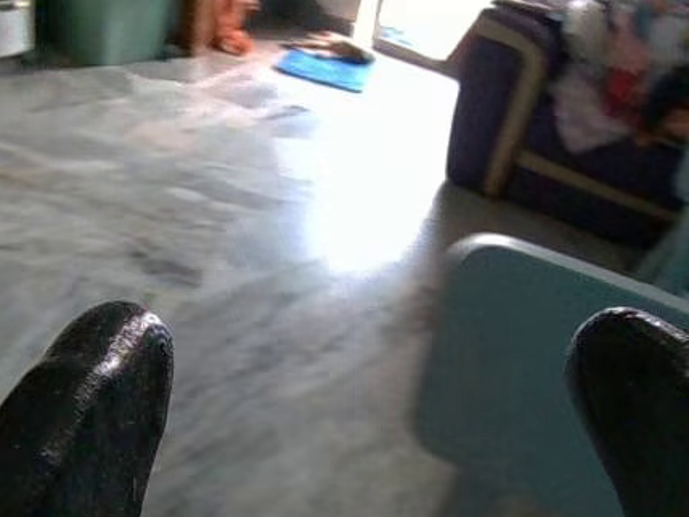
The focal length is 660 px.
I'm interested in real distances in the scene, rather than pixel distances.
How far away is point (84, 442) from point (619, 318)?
7.4 centimetres

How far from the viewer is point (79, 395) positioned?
0.238 feet

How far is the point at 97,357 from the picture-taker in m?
0.081

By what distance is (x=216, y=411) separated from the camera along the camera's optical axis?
1128mm

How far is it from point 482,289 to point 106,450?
0.427 m

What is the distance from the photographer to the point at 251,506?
988 mm

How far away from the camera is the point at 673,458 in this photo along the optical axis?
0.079 meters

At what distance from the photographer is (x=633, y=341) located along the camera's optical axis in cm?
9.0

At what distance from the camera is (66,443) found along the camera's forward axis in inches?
2.61

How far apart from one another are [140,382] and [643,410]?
0.217 ft

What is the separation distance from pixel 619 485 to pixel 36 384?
0.259 ft

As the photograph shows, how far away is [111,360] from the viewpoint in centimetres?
8.1

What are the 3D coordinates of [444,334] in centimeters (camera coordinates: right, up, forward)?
(7.5, -5.9, 50.0)

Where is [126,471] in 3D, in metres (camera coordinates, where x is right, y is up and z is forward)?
(-0.028, -0.027, 0.083)

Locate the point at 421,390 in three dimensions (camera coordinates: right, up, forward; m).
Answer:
(0.061, -0.106, 0.521)

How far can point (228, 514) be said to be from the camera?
3.182 ft
